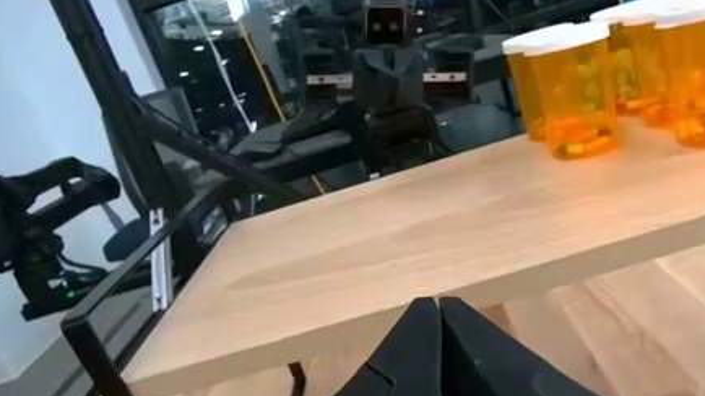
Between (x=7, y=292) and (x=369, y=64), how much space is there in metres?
3.151

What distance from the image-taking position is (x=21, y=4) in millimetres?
3197

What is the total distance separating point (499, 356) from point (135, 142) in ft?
2.500

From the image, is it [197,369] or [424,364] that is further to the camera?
[197,369]

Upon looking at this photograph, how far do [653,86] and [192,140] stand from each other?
2.029 feet

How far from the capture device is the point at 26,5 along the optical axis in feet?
10.546

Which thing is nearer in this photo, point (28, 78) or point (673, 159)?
point (673, 159)

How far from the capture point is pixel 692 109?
0.244 m

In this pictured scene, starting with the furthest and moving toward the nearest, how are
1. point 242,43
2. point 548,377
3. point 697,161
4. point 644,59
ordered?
point 242,43 → point 644,59 → point 697,161 → point 548,377

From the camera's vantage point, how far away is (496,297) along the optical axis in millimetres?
205

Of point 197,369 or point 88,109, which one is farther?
point 88,109

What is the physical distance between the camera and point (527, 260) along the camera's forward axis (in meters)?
0.206

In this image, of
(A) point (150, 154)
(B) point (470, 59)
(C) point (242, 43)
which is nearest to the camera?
(B) point (470, 59)

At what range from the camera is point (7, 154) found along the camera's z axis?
303.0 centimetres

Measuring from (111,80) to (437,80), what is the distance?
1.437ft

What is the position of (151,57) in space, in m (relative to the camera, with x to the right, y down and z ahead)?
(-1.388, -0.975, 3.848)

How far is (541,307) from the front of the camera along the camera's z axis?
41.5 cm

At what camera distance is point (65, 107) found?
131.14 inches

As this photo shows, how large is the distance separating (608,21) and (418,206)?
0.166 meters

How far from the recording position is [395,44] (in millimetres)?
586

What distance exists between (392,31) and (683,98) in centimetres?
38.5

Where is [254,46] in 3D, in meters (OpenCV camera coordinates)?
(-0.681, -1.067, 3.847)

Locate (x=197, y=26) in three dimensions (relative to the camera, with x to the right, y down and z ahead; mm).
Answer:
(-1069, -1189, 3831)
